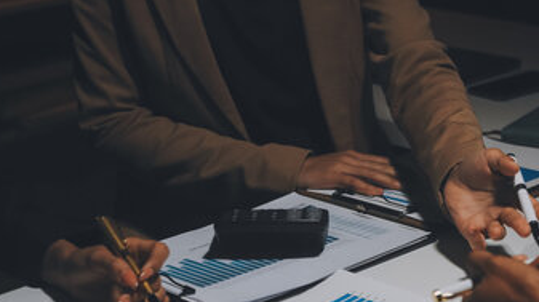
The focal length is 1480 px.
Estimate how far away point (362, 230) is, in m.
1.623
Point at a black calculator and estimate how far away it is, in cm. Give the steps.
Pixel: (271, 234)
Edges: (215, 237), (328, 229)
Size in the image = sqrt((328 - 215)**2 + (237 - 229)**2) = 113 px
Physical size ~ 11.9 cm
Depth = focal length * physical size / size in the image = 1480 * 11.9 / 113 = 155.9 cm
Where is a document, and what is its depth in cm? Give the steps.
Pixel: (279, 274)
Edges: (163, 283), (426, 232)
Size in the image = sqrt((426 - 163)**2 + (283 - 232)**2) = 268 px
Physical size ~ 27.6 cm
Depth = focal length * physical size / size in the image = 1480 * 27.6 / 268 = 152.4 cm
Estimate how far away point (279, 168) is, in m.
1.820
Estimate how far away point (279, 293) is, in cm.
146.4
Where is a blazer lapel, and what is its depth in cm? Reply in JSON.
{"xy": [181, 8], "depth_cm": 189.5}
